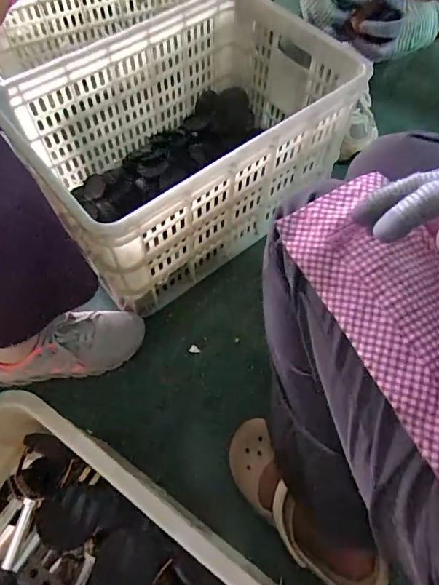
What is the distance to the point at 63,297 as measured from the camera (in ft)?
2.00

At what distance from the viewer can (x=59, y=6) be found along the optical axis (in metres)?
0.96

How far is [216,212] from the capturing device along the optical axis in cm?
70.4

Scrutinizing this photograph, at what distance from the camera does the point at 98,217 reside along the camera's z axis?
90.1cm

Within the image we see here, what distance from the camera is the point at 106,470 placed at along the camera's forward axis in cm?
41.6

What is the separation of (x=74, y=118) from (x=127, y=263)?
1.261ft

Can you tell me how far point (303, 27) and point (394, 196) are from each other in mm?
663

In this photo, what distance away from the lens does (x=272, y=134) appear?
621 millimetres

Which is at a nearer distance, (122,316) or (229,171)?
(229,171)

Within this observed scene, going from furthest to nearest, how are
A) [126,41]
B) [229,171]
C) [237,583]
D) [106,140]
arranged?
1. [106,140]
2. [126,41]
3. [229,171]
4. [237,583]

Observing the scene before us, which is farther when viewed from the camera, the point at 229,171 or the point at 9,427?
the point at 229,171

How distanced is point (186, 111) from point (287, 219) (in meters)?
0.68

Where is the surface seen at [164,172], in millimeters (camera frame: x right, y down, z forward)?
(-122, -265, 928)

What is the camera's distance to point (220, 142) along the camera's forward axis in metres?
1.03

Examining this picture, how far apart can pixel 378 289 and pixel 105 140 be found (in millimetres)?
724

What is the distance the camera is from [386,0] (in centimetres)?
77.1

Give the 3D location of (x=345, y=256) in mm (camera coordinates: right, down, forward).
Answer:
(120, -35, 413)

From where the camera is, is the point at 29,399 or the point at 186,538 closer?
the point at 186,538

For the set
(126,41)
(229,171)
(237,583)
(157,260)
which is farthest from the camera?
(126,41)

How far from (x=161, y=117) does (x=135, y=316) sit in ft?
1.64

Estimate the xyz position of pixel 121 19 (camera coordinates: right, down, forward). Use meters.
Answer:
(-0.256, -0.713, 1.060)

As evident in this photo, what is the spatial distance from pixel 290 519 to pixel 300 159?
22.13 inches

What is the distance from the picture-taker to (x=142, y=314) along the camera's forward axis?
0.79 metres
